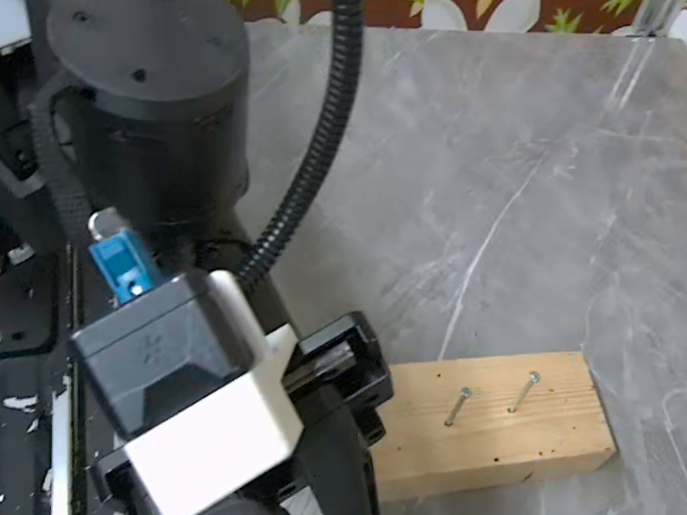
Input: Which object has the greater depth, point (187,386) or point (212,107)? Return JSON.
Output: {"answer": "point (212,107)"}
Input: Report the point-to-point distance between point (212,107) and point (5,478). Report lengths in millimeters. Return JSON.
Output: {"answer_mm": 315}
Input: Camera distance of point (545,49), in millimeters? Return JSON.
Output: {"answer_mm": 779}
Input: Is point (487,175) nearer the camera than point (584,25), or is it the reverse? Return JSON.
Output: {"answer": "point (487,175)"}
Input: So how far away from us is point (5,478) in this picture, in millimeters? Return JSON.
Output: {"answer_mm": 424}
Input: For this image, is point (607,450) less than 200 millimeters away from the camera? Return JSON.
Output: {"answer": false}
